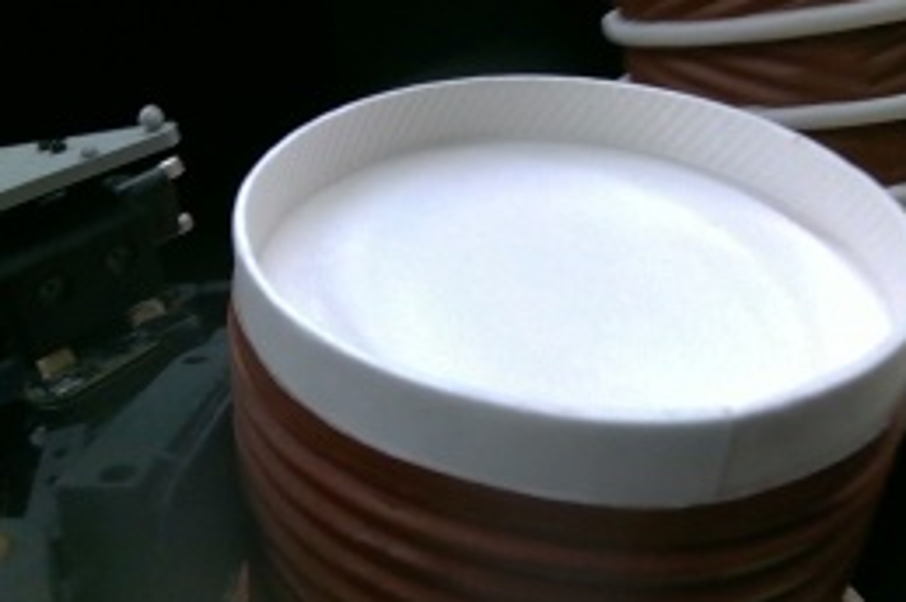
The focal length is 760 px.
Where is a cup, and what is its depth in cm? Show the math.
Position in the image: (582, 299)
Endpoints: (236, 416), (904, 410)
Apparent span = √((904 - 236)² + (416 - 410)²) = 668 px
Physical span ≈ 6.0 cm
Depth = focal length × physical span / apparent span = 760 × 6.0 / 668 = 6.8 cm
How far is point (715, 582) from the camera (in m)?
0.061
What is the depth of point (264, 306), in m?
0.063
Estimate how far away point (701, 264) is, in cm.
7.9
